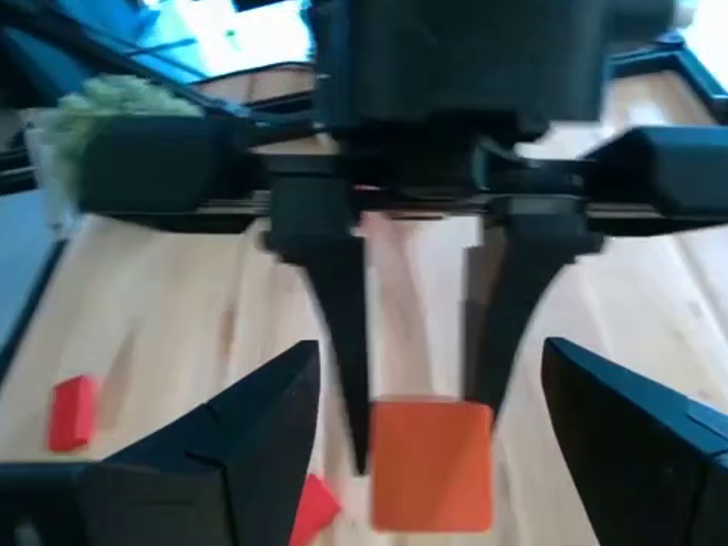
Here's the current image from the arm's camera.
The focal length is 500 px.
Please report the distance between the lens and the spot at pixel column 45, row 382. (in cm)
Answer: 47.3 cm.
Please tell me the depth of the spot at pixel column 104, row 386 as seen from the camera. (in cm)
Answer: 45.7 cm.
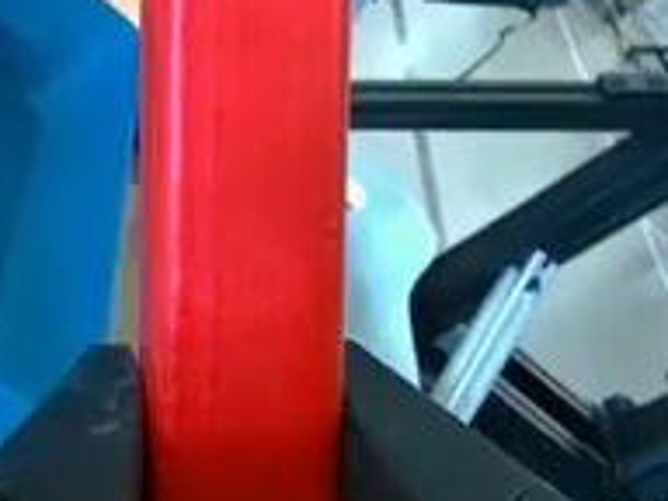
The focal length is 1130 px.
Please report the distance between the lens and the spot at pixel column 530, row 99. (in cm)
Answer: 62.3 cm.
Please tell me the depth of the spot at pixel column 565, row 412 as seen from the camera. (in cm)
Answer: 82.9 cm.
